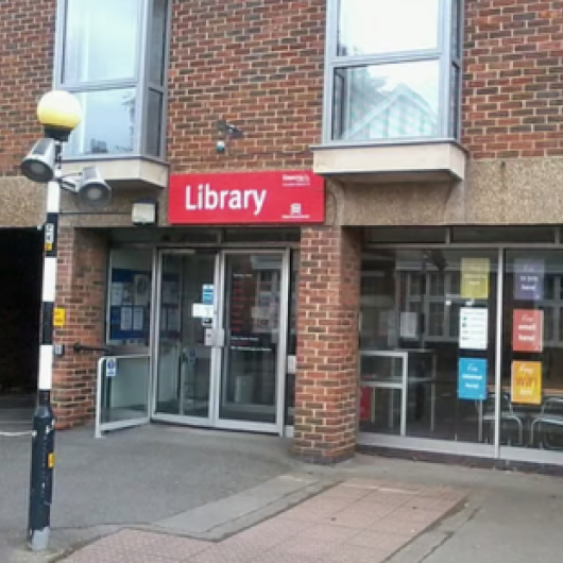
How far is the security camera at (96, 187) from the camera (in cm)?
581.2
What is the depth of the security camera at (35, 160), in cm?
554.3
